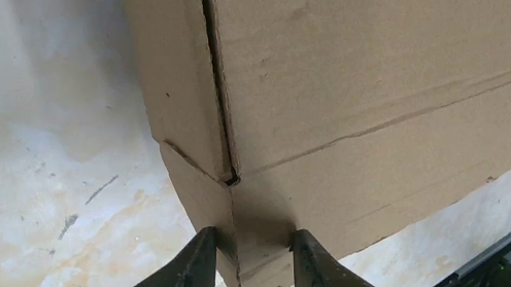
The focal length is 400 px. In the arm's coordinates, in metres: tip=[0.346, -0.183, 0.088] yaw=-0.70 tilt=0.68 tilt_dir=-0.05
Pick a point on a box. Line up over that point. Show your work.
Box: pixel (386, 43)
Going straight down, the gripper lands at: (260, 239)
Gap right in the picture ≈ 0.048 m
Gap up in the picture ≈ 0.066 m
Picture right, in the arm's axes = (cos(yaw), sin(yaw)) = (cos(-0.70), sin(-0.70)) = (0.765, -0.644)
Picture up, in the arm's axes = (-sin(yaw), cos(yaw)) = (0.644, 0.765)
Move = gap right × picture right + gap up × picture up = 0.048 × (0.765, -0.644) + 0.066 × (0.644, 0.765) = (0.079, 0.020) m
Goal = tip + move = (0.346, -0.183) + (0.079, 0.020) = (0.425, -0.163) m
Length of the move = √(0.079² + 0.020²) = 0.081 m
Lined up to begin with (within 0.02 m)? 0.081 ≥ 0.02, so no
